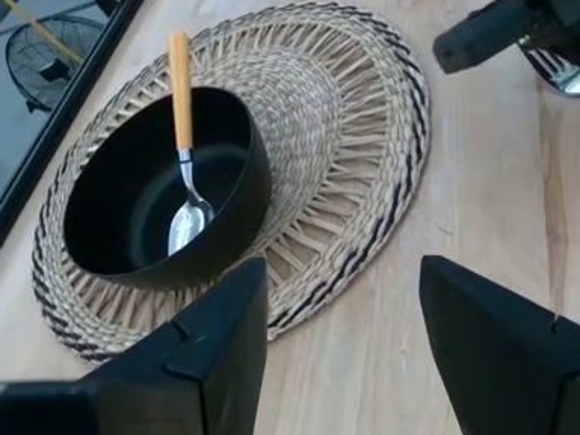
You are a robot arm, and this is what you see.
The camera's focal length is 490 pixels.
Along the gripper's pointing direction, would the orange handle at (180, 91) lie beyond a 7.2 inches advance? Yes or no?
yes
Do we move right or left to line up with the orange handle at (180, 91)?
left
